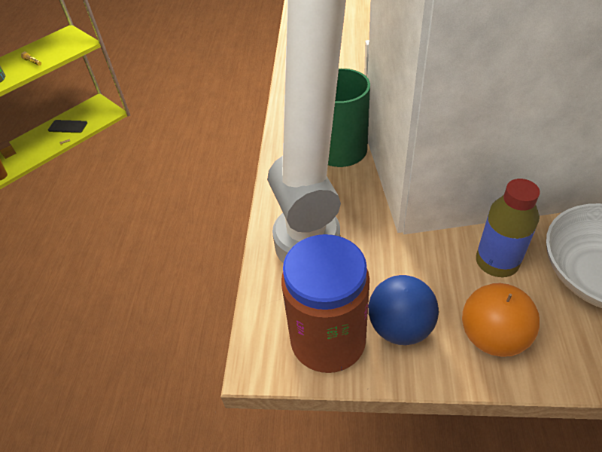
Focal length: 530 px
Distance from the ball at (403, 309) to the bottle at (509, 229)? A rough figure will do. Reply in plain English.

It comes to 5 inches.

Give the depth of the surface at (187, 138) relative to the camera. A rough figure will do. Reply in plain English.

Somewhere near 80 inches.

From where this photo was taken, how far away is the bottle at (509, 229)? A rough figure will do. Reply in plain English.

I'd estimate 20 inches.

Give the depth of the jar at (326, 301) relative to the camera. A rough figure will do. Reply in plain English.

I'd estimate 16 inches.

is the surface at (439, 190) nearer to camera compared to the ball at (403, 309)

nope

The surface at (327, 114) vs the surface at (391, 266), which is nearer the lens? Reply in plain English.

It's the surface at (327, 114).

So how far away from us is the surface at (281, 200) in this picture? A rough figure will do. Reply in plain English.

21 inches from the camera.

Please estimate how far the jar at (326, 301) lies from the surface at (391, 266). A rough figure will do. Reply in plain English.

Looks like 7 inches.

